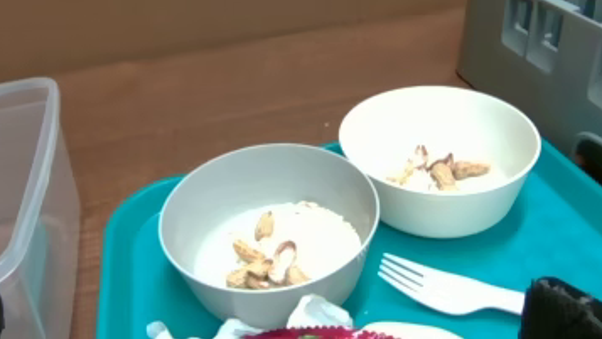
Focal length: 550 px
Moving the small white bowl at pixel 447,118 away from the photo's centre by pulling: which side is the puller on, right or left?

Right.

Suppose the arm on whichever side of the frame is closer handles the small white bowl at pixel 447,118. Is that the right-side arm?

Yes.

